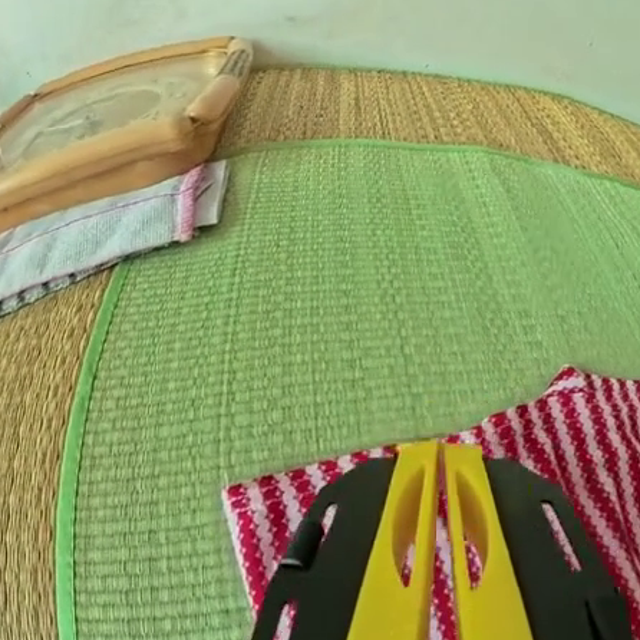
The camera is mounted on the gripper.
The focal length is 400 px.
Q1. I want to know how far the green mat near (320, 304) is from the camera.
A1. 35.2 centimetres

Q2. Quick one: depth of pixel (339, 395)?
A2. 29.4 centimetres

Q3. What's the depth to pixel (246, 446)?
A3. 27.2 centimetres

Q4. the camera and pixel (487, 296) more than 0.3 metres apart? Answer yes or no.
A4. Yes

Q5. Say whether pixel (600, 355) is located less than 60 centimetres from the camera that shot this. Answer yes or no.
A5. Yes

